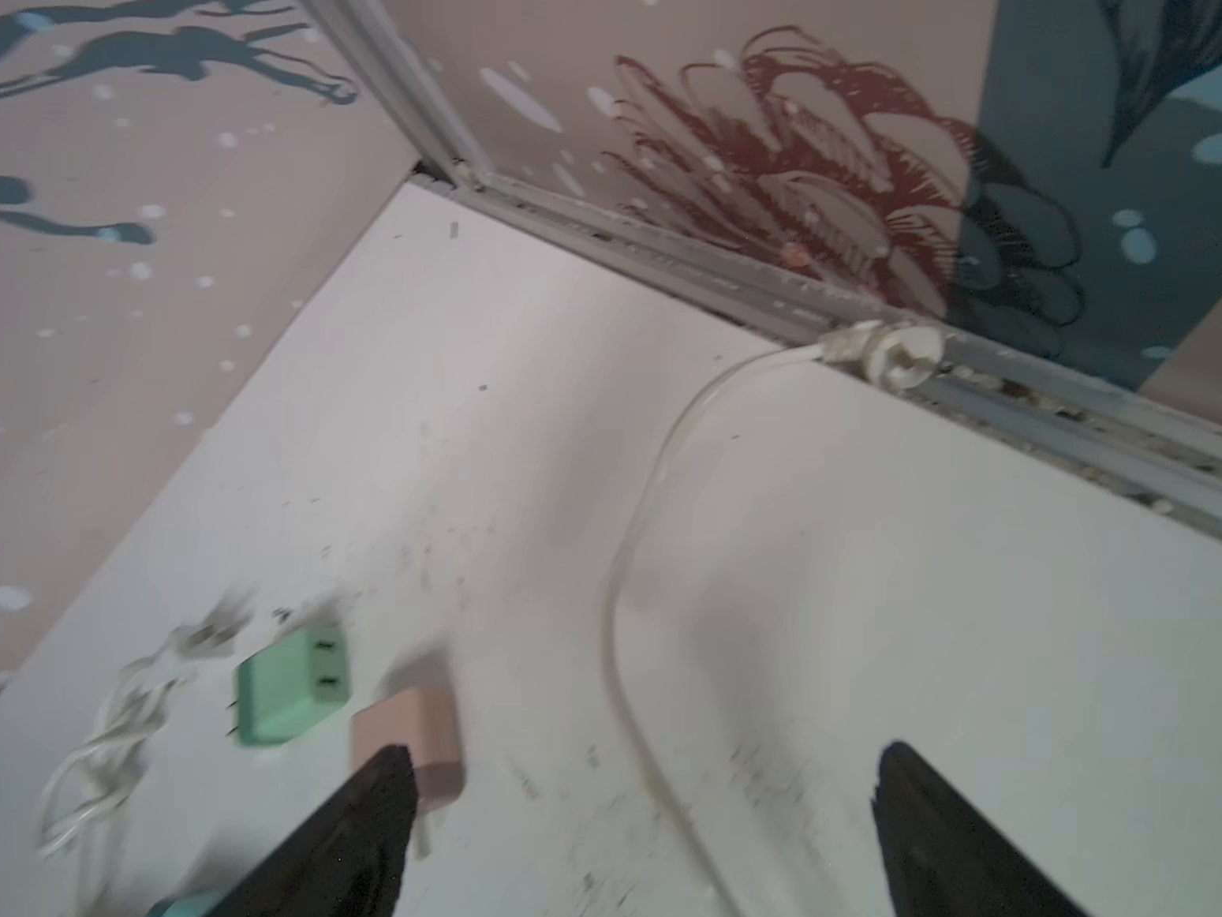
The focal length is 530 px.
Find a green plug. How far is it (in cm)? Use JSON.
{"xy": [293, 679], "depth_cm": 25.9}
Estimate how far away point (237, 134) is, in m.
0.376
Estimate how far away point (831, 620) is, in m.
0.209
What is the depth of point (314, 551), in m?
0.322
